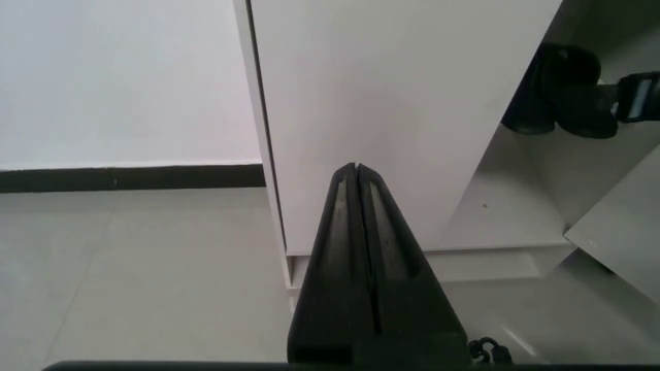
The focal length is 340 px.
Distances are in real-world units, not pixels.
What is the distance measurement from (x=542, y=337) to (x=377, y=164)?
443 millimetres

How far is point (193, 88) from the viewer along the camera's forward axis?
520 millimetres

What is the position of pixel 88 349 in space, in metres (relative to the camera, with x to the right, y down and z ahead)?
(-0.361, 0.245, 0.500)

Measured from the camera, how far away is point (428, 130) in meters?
0.308

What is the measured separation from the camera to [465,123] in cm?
30.4

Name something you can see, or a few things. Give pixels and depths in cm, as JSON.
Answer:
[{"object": "white wall", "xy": [113, 72], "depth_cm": 49.8}, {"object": "black baseboard", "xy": [124, 177], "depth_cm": 63.4}]

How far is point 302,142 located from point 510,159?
0.431 meters

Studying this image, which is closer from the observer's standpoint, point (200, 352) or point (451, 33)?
point (451, 33)

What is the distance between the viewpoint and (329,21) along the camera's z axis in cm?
22.9

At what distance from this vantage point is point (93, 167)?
0.620 m

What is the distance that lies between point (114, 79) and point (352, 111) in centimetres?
42.0

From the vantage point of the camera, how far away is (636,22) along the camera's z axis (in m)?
0.388

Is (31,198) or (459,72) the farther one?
(31,198)

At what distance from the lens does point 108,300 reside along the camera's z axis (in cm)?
54.3

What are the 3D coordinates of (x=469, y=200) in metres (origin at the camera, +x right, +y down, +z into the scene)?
(0.226, 0.019, 0.526)

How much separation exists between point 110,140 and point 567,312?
33.15 inches

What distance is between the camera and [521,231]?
0.499 m
